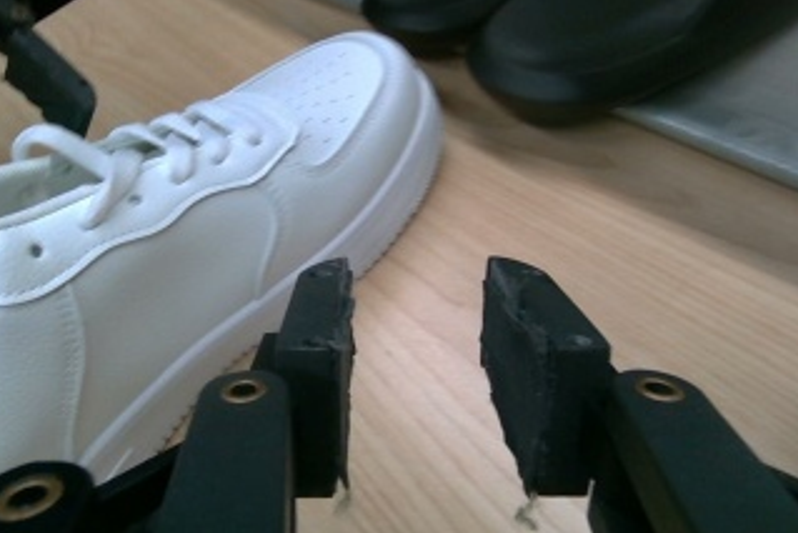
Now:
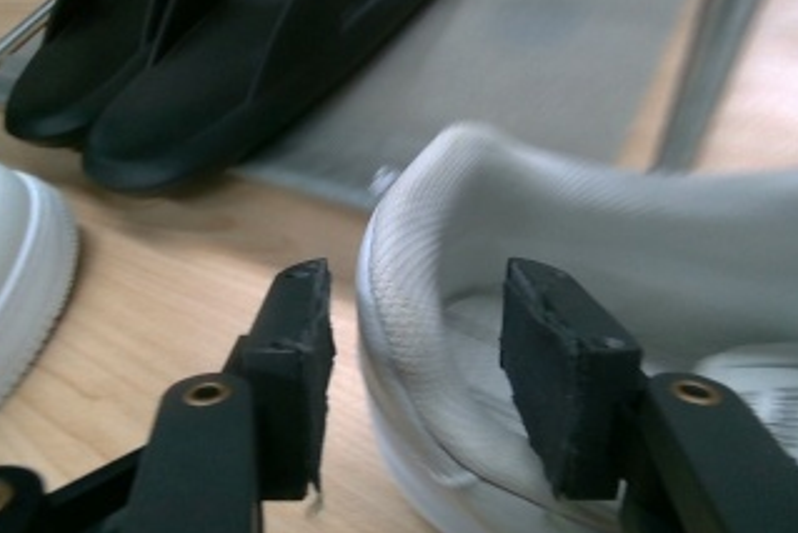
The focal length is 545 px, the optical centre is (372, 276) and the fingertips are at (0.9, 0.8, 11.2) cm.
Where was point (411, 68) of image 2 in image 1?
out of view
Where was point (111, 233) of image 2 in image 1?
[462, 145]
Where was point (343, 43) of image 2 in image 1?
out of view
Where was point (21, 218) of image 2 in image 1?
[415, 106]
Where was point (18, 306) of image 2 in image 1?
[397, 192]
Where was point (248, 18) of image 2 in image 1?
out of view
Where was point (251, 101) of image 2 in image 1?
[688, 35]
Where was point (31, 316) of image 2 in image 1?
[401, 206]
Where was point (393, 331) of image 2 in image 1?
out of view
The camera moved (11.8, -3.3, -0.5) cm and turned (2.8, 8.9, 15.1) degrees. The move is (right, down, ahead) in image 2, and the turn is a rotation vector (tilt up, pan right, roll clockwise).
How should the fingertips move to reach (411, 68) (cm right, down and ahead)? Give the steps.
In image 1: out of view, so can't triangulate
Depth by eye ~ 27.9 cm
Right of the camera = (x - centre x) * depth / focal length = (411 - 372) * 27.9 / 545 = 2.0 cm
Down from the camera = (y - centre y) * depth / focal length = (68 - 276) * 27.9 / 545 = -10.6 cm
From the fingertips = (right, down, depth) - fingertips = (2.0, -10.6, 27.9) - (0.9, 0.8, 11.2) = (1.1, -11.4, 16.7) cm
Between the fingers? no
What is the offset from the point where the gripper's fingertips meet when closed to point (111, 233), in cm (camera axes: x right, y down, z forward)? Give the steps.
In image 1: (462, 145)
Lens distortion: small
Corrected for the turn = (462, 145) rotated by (-2.8, -8.9, -15.1) degrees = (344, 166)
Shift in x = 344 - 111 = 233 px
Pixels from centre = 344 - 372 = -28 px
Depth = (focal length * move right - pixels from centre * move ahead) / shift = (545 * 11.8 - (-28) * (-0.5)) / 233 = (6431 - 14) / 233 = 6417 / 233 = 27.5 cm
Right of the camera = (x - centre x) * depth / focal length = (111 - 372) * 27.5 / 545 = -13.2 cm
Down from the camera = (y - centre y) * depth / focal length = (233 - 276) * 27.5 / 545 = -2.2 cm
From the fingertips = (right, down, depth) - fingertips = (-13.2, -2.2, 27.5) - (0.9, 0.8, 11.2) = (-14.1, -3.0, 16.3) cm
Between the fingers? no
